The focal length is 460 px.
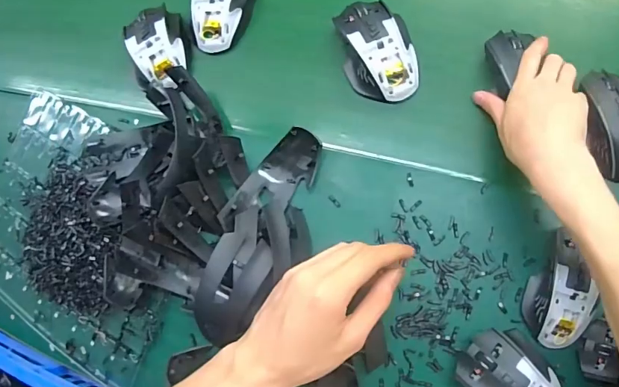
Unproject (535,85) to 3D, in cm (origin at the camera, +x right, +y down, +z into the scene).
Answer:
(20.3, -9.8, 37.1)

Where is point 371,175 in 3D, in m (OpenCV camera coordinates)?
(0.058, -0.017, 0.433)

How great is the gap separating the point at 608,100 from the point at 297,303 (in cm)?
36.0

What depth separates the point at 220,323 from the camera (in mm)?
392

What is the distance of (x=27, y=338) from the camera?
1.509 ft

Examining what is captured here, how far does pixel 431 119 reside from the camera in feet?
1.46

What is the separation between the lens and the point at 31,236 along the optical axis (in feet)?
1.49

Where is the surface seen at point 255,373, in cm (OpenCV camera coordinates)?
(-4.0, 12.8, 30.9)

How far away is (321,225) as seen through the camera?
0.43 metres

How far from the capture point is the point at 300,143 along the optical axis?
16.71 inches

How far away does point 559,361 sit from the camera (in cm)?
37.1

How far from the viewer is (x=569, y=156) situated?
0.32 m

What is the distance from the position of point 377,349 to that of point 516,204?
0.19m

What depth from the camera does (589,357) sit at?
0.36 meters
